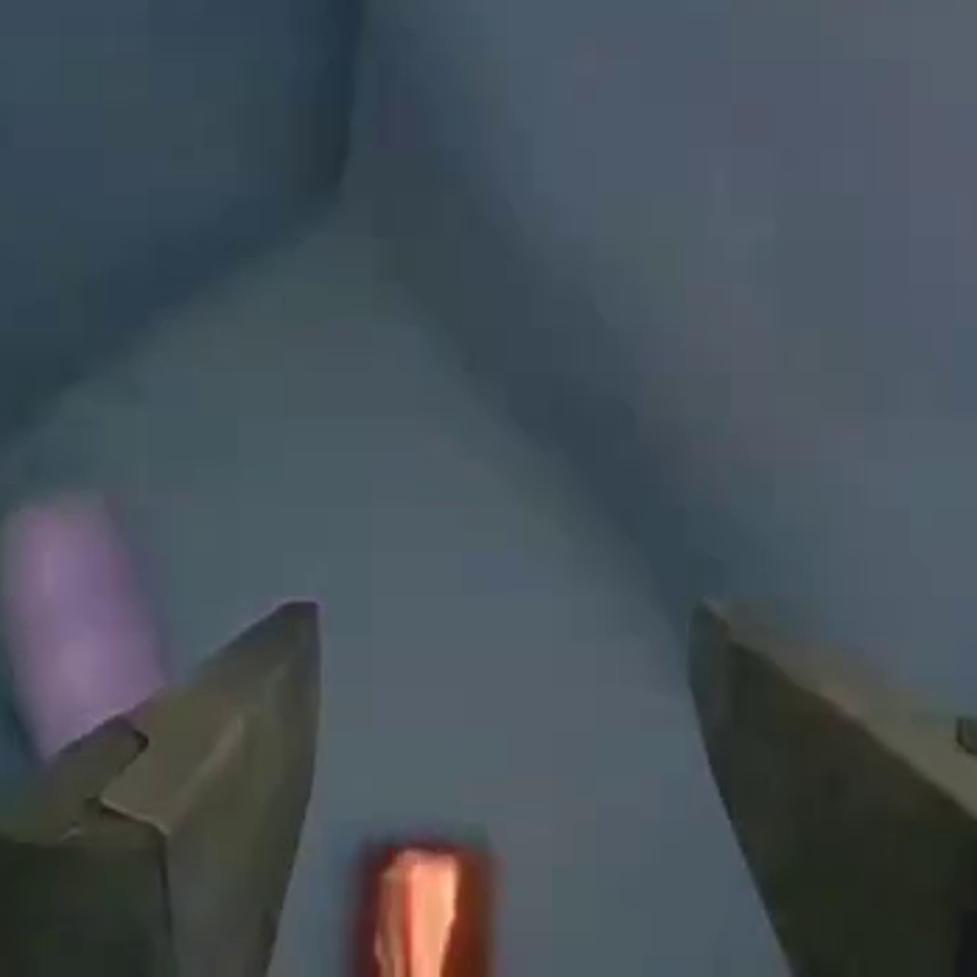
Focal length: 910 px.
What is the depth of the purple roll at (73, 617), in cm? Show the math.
True span ≈ 4.1 cm
Endpoints: (7, 640), (140, 596)
Span in pixels = √((140 − 7)² + (640 − 596)²) = 140 px
Distance = focal length × true span / span in pixels = 910 × 4.1 / 140 = 26.6 cm
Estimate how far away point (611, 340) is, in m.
0.250
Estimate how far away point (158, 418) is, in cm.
30.5
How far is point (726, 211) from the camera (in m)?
0.194
